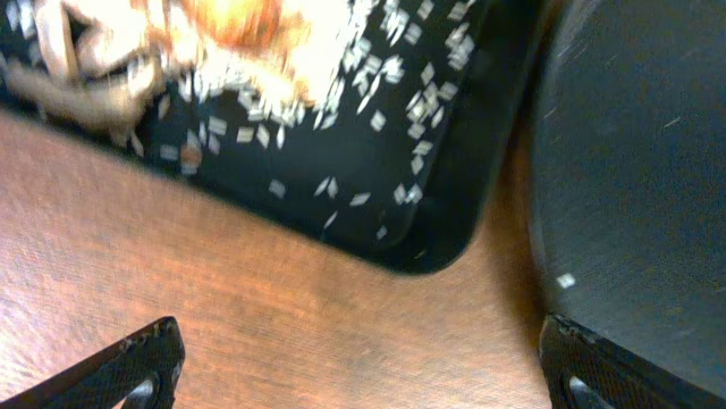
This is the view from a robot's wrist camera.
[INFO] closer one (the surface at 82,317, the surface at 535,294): the surface at 82,317
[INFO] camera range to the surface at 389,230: 6.4 inches
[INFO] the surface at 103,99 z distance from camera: 5.3 inches
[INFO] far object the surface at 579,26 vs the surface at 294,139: the surface at 579,26
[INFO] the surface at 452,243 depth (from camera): 6.0 inches
